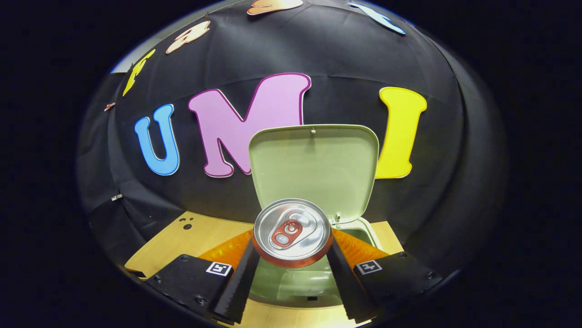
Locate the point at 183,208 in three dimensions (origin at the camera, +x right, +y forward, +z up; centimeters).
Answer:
(-64.2, 67.2, -26.9)

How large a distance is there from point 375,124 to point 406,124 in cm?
9.9

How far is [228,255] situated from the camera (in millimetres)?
81

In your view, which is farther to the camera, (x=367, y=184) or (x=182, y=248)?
(x=182, y=248)

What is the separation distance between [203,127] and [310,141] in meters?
0.337

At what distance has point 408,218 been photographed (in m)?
0.446

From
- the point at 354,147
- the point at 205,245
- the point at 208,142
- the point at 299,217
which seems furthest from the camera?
the point at 205,245

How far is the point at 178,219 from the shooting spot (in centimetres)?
64.9

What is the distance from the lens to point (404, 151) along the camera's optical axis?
1.047 ft

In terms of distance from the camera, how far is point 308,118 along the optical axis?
1.055 ft

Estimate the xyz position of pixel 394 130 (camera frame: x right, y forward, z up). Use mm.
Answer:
(267, 295, 111)

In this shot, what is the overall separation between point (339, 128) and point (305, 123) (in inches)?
6.69

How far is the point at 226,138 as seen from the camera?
36.6 centimetres

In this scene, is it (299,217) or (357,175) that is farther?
(357,175)

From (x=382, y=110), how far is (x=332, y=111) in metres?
0.129

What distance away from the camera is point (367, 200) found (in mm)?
221

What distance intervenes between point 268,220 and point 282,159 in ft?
0.425

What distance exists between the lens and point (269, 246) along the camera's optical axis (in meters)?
0.085

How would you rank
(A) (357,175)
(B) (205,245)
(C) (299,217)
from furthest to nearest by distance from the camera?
(B) (205,245) > (A) (357,175) > (C) (299,217)

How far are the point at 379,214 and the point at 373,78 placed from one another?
51.0 centimetres

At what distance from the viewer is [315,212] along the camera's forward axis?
0.315ft

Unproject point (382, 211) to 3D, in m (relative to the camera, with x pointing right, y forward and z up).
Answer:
(0.344, 0.450, -0.182)
